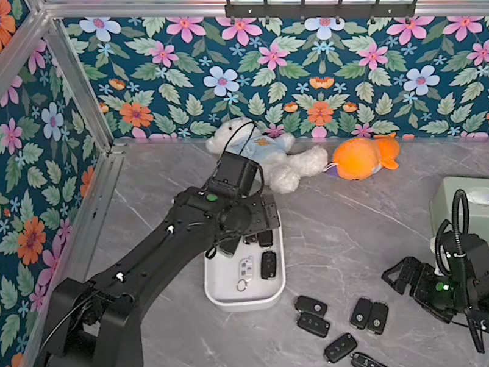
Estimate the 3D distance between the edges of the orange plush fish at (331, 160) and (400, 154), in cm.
18.5
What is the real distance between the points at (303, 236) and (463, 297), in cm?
43.1
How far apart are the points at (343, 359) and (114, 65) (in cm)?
84.5
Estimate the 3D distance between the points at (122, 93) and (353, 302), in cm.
76.8
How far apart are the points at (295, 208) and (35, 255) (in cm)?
58.4
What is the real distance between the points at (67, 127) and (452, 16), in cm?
94.3
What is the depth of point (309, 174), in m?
1.09
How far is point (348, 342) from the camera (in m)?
0.87
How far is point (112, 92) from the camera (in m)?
1.14
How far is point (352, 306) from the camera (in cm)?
92.5
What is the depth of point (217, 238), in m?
0.65
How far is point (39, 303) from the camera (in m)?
0.97
